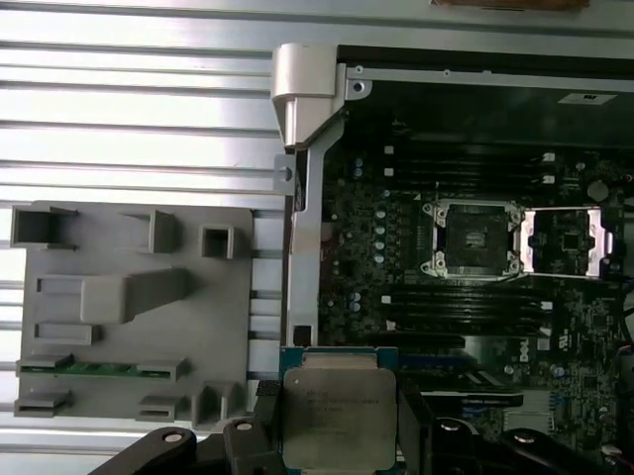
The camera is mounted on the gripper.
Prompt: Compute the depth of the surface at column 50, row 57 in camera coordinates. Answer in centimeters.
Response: Approximately 39.0 centimeters.

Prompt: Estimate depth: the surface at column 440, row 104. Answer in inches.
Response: Approximately 10.5 inches.

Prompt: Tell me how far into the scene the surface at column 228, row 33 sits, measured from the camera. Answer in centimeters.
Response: Approximately 39.2 centimeters.

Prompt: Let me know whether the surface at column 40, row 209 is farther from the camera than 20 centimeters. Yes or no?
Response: Yes.

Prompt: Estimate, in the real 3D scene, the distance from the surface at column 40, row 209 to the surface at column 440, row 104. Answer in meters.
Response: Approximately 0.346 meters.

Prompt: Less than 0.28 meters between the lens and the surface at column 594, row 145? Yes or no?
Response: No.

